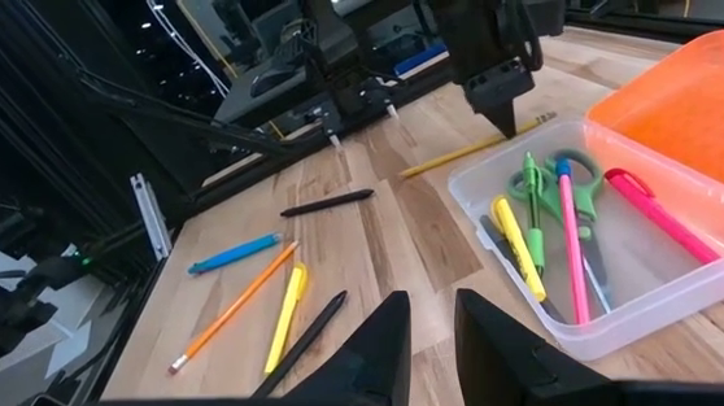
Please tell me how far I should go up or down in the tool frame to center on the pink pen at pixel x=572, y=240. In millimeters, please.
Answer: down by 50 millimeters
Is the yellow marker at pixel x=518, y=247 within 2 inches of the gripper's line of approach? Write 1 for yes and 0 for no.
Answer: 0
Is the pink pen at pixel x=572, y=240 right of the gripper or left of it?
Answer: right
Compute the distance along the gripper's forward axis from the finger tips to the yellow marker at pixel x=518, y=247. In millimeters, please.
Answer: 189 millimeters
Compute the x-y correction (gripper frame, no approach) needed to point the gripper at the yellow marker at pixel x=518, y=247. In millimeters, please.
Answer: right by 84 millimeters, then down by 61 millimeters
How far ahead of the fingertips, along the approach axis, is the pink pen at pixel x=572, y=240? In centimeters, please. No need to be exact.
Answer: 17 centimeters
